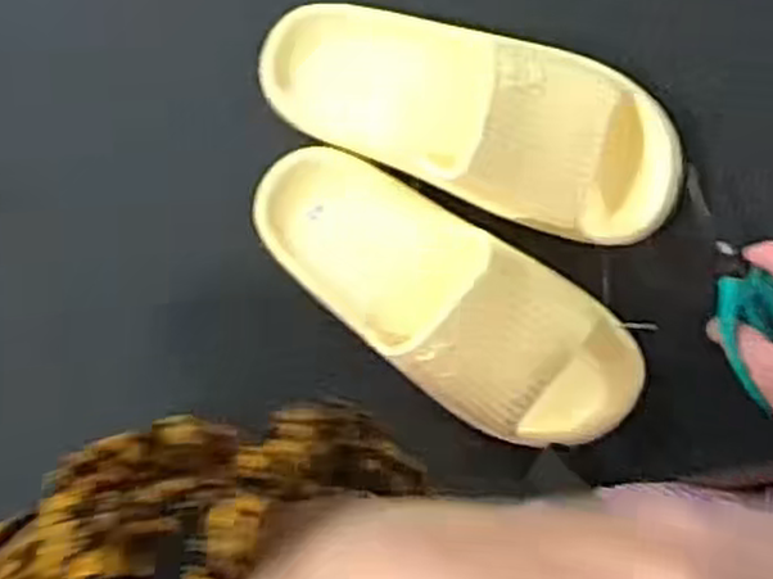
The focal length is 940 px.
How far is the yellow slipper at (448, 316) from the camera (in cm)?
58.6
